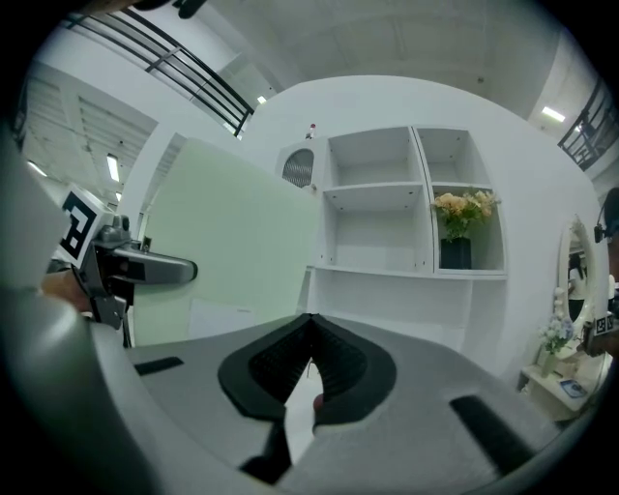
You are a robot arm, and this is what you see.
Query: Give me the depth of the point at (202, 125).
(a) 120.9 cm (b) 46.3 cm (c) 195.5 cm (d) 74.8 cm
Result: (a) 120.9 cm
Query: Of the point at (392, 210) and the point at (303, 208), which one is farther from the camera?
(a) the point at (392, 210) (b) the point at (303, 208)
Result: (a) the point at (392, 210)
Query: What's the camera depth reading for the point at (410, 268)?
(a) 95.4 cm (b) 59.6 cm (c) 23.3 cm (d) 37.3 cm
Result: (b) 59.6 cm
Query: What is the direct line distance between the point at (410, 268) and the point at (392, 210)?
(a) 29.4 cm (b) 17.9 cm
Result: (a) 29.4 cm
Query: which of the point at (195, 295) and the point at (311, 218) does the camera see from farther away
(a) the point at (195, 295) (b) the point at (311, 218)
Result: (b) the point at (311, 218)
